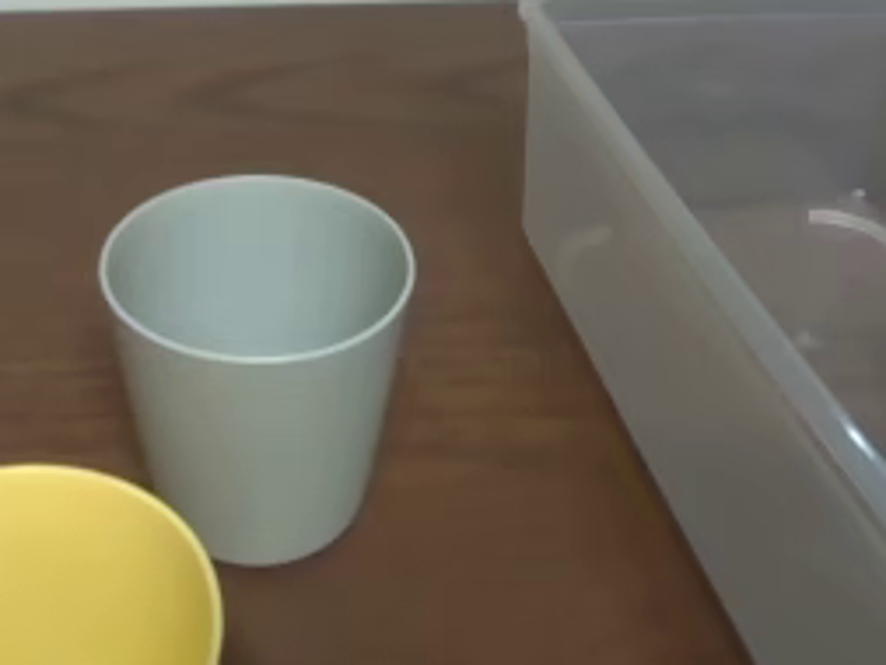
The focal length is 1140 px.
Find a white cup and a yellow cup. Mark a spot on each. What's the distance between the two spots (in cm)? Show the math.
White cup: pixel (253, 260), depth ~ 31.9 cm
Yellow cup: pixel (68, 568), depth ~ 22.7 cm
Gap across the image ~ 6.1 cm
Depth gap = 31.9 - 22.7 = 9.2 cm
Total distance = sqrt(gap across the image**2 + depth gap**2) = sqrt(6.1**2 + 9.2**2) = 11.0 cm
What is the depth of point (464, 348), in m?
0.390
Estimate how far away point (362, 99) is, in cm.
53.0
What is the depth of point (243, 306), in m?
0.326
